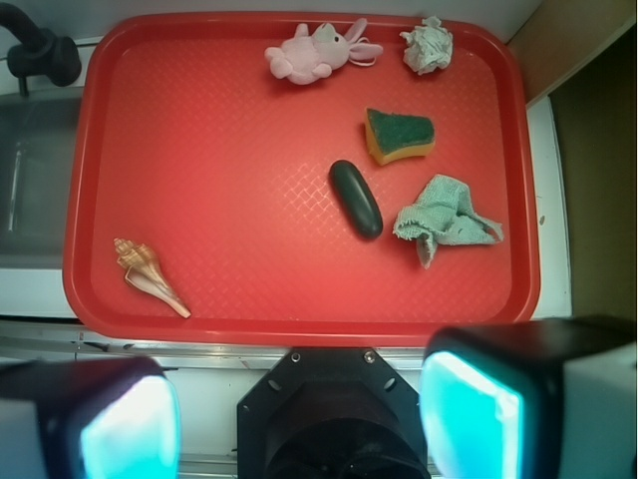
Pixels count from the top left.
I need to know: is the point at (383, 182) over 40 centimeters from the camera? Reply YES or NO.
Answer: NO
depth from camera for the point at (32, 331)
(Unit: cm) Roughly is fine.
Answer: Approximately 28 centimeters.
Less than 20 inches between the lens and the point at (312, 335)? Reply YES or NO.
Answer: YES
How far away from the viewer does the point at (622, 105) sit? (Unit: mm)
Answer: About 239 millimeters from the camera.
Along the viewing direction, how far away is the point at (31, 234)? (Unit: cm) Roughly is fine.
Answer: 29 centimeters from the camera.
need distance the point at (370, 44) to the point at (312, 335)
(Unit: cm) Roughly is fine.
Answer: I'd say 28 centimeters.
